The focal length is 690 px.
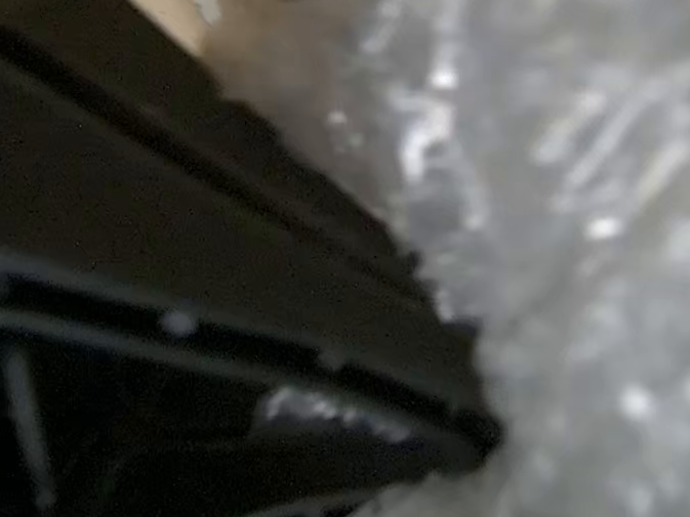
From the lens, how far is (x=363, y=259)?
8.2cm

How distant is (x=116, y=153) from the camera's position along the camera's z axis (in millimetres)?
75

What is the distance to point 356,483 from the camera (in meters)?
0.092

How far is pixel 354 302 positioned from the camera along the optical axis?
78mm
